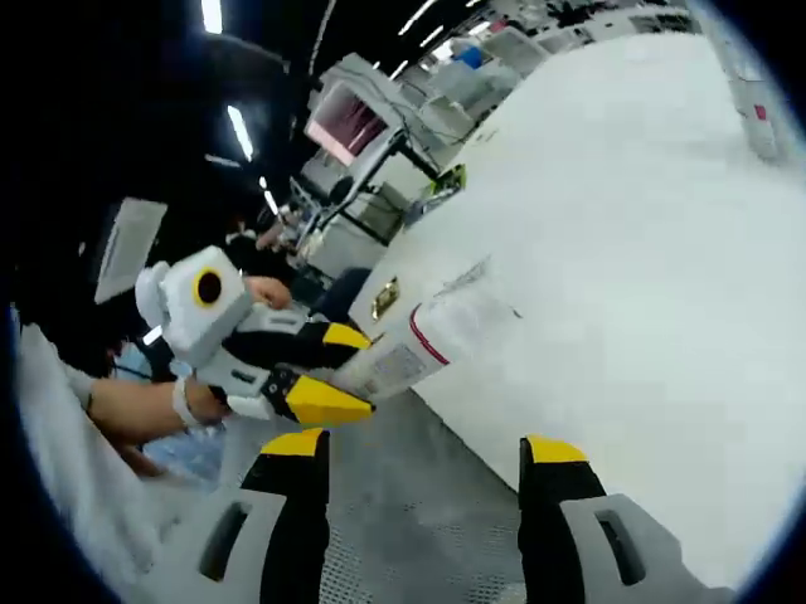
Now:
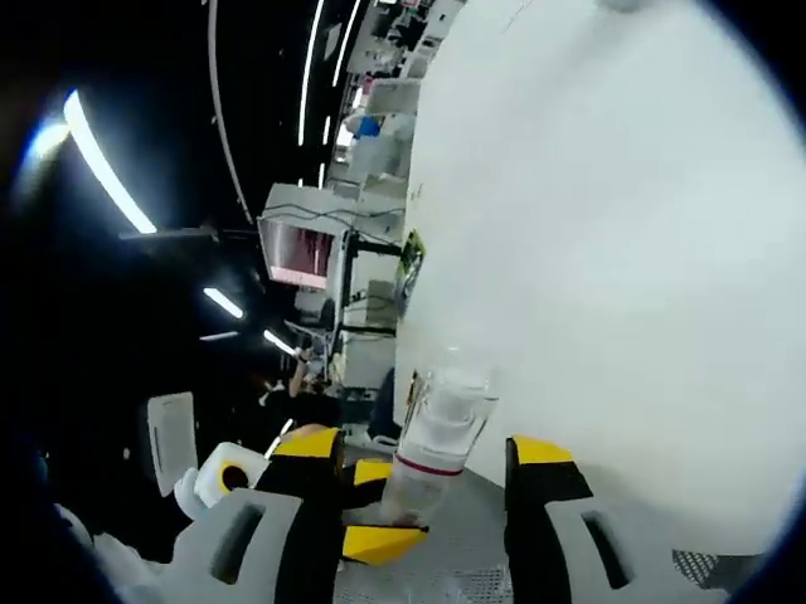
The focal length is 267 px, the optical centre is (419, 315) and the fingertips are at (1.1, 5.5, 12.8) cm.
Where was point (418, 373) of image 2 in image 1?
[399, 280]
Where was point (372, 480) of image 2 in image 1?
[341, 343]
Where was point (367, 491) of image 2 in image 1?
[328, 355]
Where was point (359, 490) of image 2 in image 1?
[324, 349]
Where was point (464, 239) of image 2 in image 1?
[506, 198]
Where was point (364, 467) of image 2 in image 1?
[338, 329]
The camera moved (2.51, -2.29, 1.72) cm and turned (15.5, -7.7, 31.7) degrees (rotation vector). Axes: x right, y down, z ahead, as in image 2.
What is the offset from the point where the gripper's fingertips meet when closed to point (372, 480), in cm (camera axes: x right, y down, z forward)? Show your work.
Same point in image 1: (341, 343)
Lens distortion: too large to triangulate
Depth ≈ 13.9 cm
Right of the camera ≈ -2.9 cm
Down from the camera ≈ 10.1 cm
From the fingertips = (right, down, depth) - fingertips = (-2.9, 10.1, 13.9) - (1.1, 5.5, 12.8) = (-4.0, 4.6, 1.1) cm
Between the fingers? no
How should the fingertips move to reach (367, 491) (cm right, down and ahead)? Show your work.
Same point in image 1: (328, 355)
Lens distortion: too large to triangulate
Depth ≈ 13.8 cm
Right of the camera ≈ -3.2 cm
Down from the camera ≈ 11.0 cm
From the fingertips = (right, down, depth) - fingertips = (-3.2, 11.0, 13.8) - (1.1, 5.5, 12.8) = (-4.3, 5.5, 1.0) cm
Between the fingers? no
